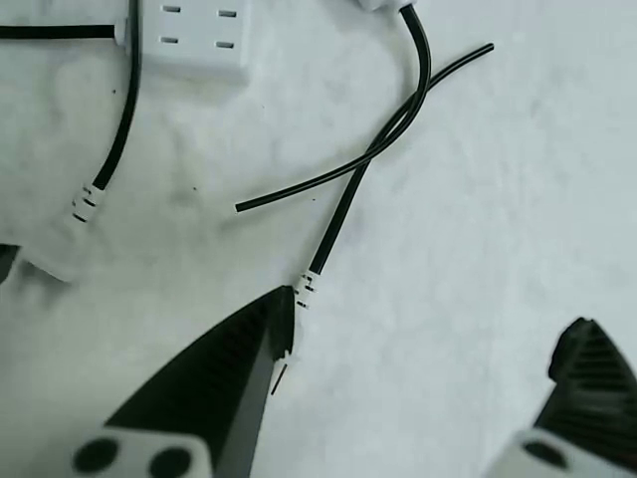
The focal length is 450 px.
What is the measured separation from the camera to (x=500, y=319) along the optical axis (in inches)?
7.80

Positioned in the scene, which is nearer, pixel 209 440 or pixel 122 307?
pixel 209 440

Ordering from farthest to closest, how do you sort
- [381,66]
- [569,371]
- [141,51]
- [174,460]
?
1. [381,66]
2. [141,51]
3. [569,371]
4. [174,460]

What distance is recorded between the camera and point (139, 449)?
0.073 m

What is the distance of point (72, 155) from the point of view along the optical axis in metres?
0.194

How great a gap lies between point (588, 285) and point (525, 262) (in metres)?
0.030

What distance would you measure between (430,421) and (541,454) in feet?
0.443

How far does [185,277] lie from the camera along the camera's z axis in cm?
19.5

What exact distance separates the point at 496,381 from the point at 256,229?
0.124 metres

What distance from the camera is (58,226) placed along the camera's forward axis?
194 mm

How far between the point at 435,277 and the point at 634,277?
0.089 metres

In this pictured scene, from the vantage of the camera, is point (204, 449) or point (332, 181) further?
point (332, 181)

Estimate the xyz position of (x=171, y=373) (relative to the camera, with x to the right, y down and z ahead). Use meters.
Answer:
(-0.029, 0.029, 0.093)

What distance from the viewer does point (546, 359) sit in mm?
199

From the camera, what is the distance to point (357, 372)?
7.73 inches

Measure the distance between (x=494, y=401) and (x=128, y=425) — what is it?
0.549ft

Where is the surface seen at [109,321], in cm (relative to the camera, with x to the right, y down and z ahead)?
(-8.7, 3.8, 19.4)

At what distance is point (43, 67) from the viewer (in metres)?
0.194

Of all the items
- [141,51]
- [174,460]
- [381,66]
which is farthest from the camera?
[381,66]

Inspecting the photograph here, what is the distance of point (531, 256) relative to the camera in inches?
7.82

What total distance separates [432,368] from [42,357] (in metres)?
0.168

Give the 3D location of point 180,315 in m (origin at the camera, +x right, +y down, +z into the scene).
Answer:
(-0.057, 0.035, 0.195)

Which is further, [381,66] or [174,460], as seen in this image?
[381,66]
